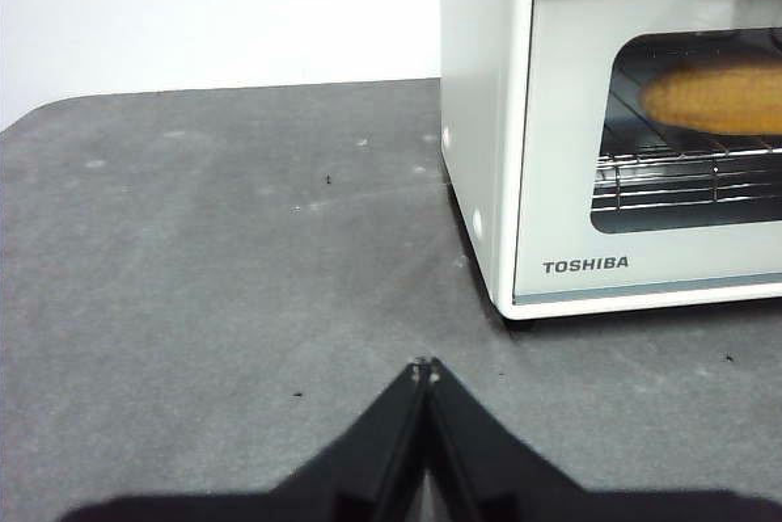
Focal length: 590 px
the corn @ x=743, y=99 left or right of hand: Right
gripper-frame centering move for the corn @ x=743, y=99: Right 5.0in / up 1.8in
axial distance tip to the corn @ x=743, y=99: 5.6in
